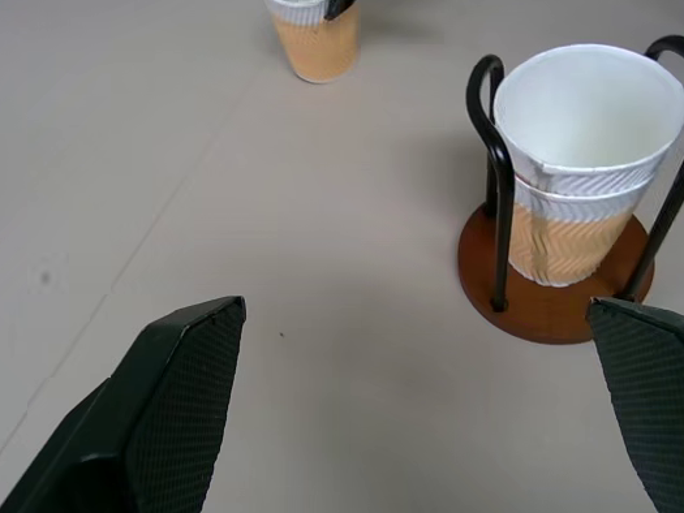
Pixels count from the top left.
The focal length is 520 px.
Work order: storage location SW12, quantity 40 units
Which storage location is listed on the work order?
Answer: SW12
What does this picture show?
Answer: A dark two-fingered gripper is over a pale surface, with white and tan paper cups in a round brown-based holder with black rods and another paper cup farther back.
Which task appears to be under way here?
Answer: Putting paper cups into a holder
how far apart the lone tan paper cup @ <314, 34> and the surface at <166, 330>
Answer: about 335 mm
